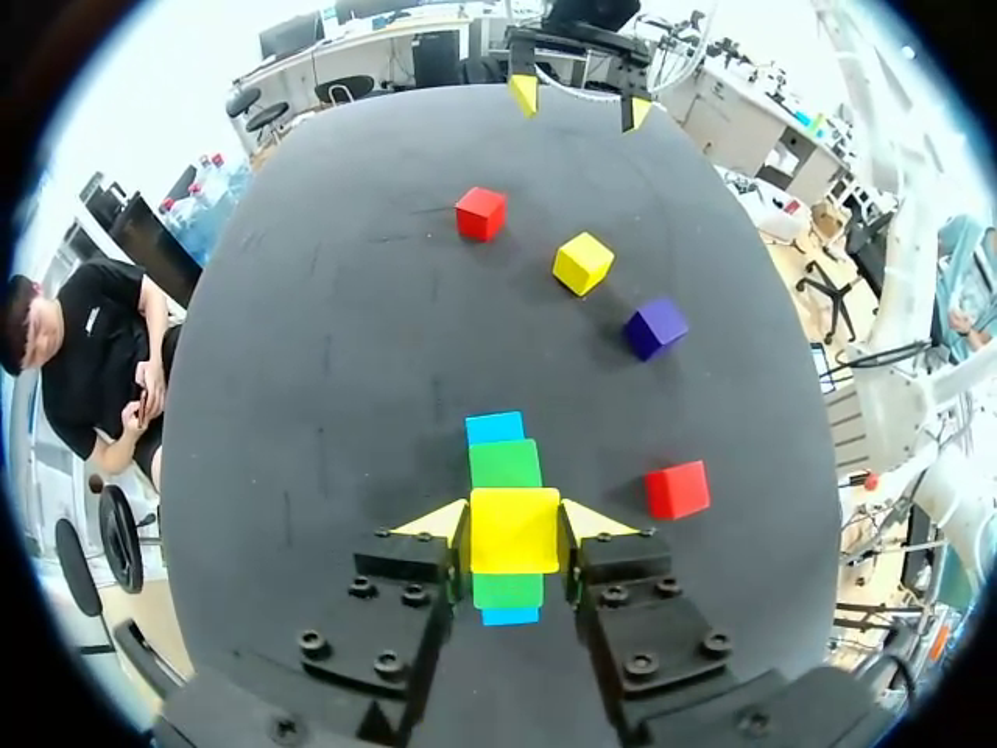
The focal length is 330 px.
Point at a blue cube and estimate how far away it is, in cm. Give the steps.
Pixel: (496, 427)
Edges: (466, 431), (521, 425)
Apparent span = √((521 - 466)² + (431 - 425)²) = 55 px
True span ≈ 3.1 cm
Depth = focal length × true span / apparent span = 330 × 3.1 / 55 = 18.6 cm
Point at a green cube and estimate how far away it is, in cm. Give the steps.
Pixel: (500, 463)
Edges: (471, 463), (538, 463)
Apparent span = 538 - 471 = 67 px
True span ≈ 3.0 cm
Depth = focal length × true span / apparent span = 330 × 3.0 / 67 = 14.8 cm
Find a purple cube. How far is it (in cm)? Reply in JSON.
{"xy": [656, 326], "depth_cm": 20.5}
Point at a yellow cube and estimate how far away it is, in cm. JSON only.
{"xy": [583, 261], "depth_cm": 21.8}
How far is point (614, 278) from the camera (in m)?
0.254
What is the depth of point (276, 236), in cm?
25.7
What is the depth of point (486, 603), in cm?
12.0
